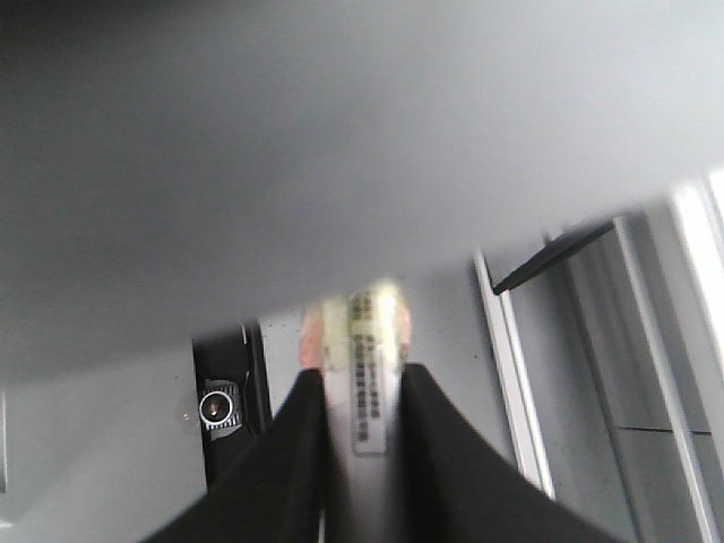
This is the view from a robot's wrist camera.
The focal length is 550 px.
Q1. How long would a straight line from the surface at (545, 174) to the surface at (37, 216) be?
a: 6 cm
b: 11 cm
A1. a

Q2. What's the distance from my viewpoint to the surface at (316, 275)?
a: 2 cm
b: 16 cm
c: 4 cm
d: 8 cm
A2. d

Q3. Quick one: the surface at (422, 360) or the surface at (608, 118), which is farther out from the camera?
a: the surface at (422, 360)
b: the surface at (608, 118)
A3. a

Q4. how far is it the surface at (608, 118) to the surface at (256, 393)
a: 54 cm
b: 98 cm
A4. b

